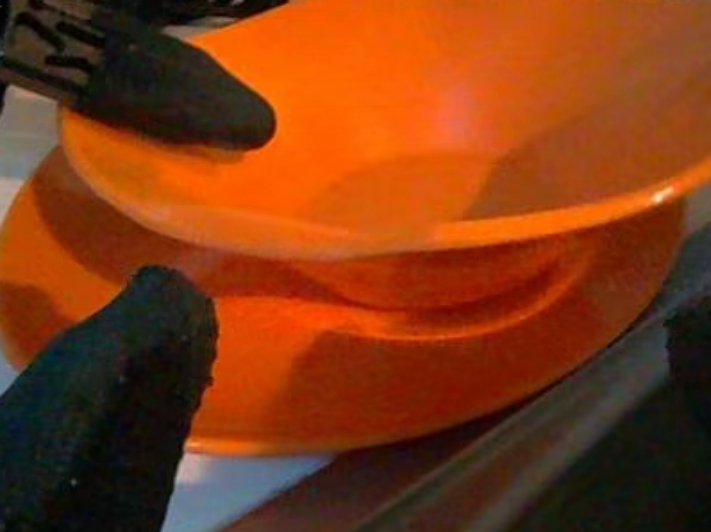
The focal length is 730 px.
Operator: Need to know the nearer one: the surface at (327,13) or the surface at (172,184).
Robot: The surface at (172,184)
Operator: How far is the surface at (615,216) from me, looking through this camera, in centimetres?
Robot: 12.2 cm
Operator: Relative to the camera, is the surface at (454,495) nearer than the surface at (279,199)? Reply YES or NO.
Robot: YES
